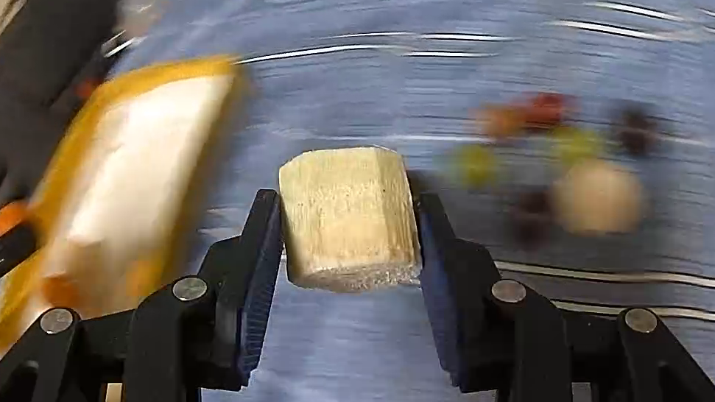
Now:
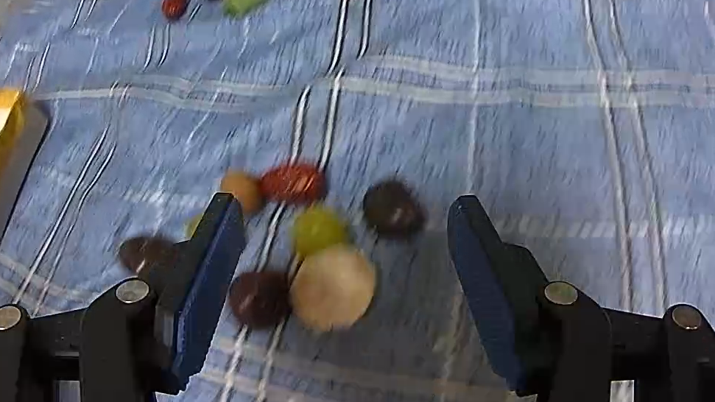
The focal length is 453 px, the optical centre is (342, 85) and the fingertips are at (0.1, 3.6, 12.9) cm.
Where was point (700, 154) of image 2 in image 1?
out of view
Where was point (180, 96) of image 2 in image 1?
[406, 49]
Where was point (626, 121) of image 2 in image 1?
out of view
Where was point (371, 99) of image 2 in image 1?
[594, 41]
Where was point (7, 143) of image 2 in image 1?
[213, 107]
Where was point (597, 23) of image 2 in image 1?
out of view
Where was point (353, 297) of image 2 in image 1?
[623, 206]
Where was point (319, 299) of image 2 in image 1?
[593, 210]
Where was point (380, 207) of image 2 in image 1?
[625, 129]
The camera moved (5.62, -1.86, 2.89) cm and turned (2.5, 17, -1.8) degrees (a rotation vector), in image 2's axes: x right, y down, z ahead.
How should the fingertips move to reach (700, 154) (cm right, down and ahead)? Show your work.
In image 1: out of view, so can't triangulate
Depth by eye ≈ 16.1 cm
Right of the camera ≈ 16.7 cm
Down from the camera ≈ 3.3 cm
From the fingertips = (right, down, depth) − fingertips = (16.7, 3.3, 16.1) − (0.1, 3.6, 12.9) = (16.6, -0.3, 3.2) cm
Would the fingertips close on that exact spot? no
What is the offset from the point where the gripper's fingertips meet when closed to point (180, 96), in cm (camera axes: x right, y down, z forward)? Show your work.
In image 1: (406, 49)
Lens distortion: too large to triangulate
Depth by eye ≈ 27.7 cm
Right of the camera ≈ -10.4 cm
Down from the camera ≈ 0.7 cm
From the fingertips = (right, down, depth) − fingertips = (-10.4, 0.7, 27.7) − (0.1, 3.6, 12.9) = (-10.5, -2.9, 14.8) cm
Would the fingertips close on that exact spot? no
